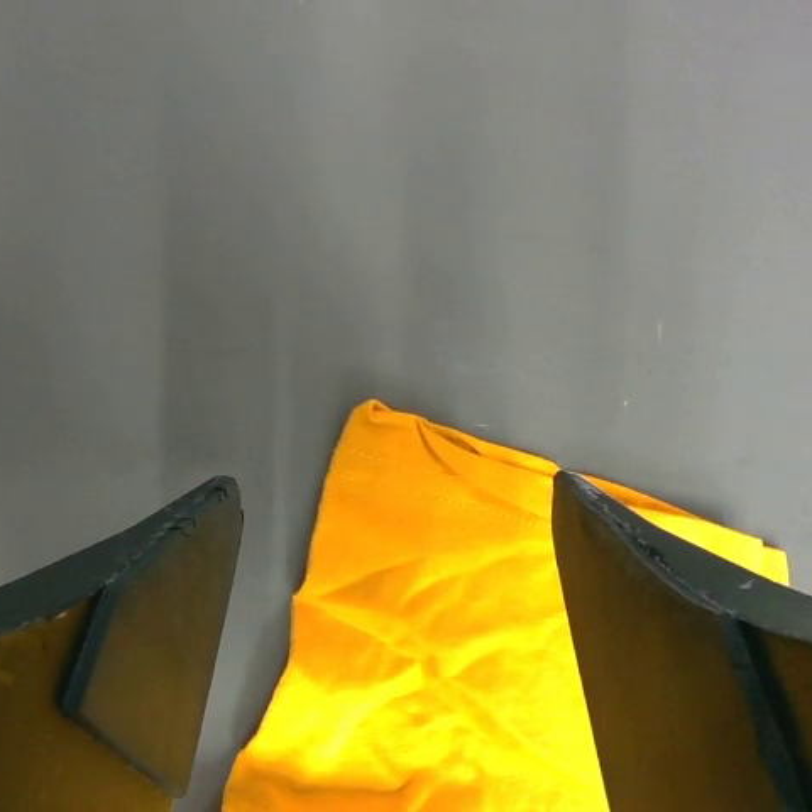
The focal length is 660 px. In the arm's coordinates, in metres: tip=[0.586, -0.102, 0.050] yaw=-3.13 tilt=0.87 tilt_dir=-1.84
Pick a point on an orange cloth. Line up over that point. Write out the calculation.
Orange cloth: at (427, 694)
Where the gripper would land: (375, 481)
Error right in the picture ≈ 0.015 m
Error up in the picture ≈ -0.059 m
Picture right, in the arm's axes = (cos(yaw), sin(yaw)) = (cos(-3.13), sin(-3.13)) = (-1.000, -0.012)
Picture up, in the arm's axes = (-sin(yaw), cos(yaw)) = (0.012, -1.000)
Move = error right · picture right + error up · picture up = 0.015 · (-1.000, -0.012) + (-0.059) · (0.012, -1.000) = (-0.016, 0.059) m
Target = tip + move = (0.586, -0.102) + (-0.016, 0.059) = (0.570, -0.043) m
Length of the move = √((-0.016)² + 0.059²) = 0.061 m
Lined up already (within 0.02 m)? 0.061 ≥ 0.02, so no
